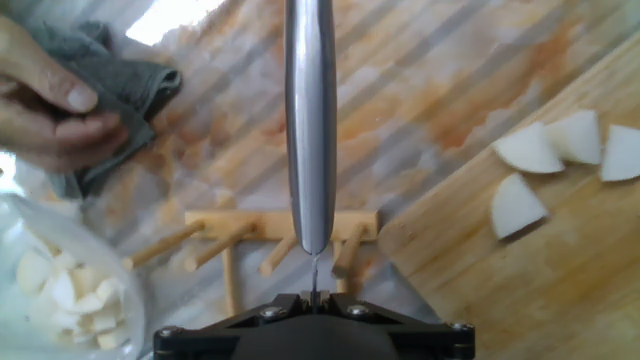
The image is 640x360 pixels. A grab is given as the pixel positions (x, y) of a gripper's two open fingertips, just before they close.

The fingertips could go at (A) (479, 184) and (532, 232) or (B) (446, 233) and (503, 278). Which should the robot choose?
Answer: A

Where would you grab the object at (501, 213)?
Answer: [[481, 185], [545, 225]]

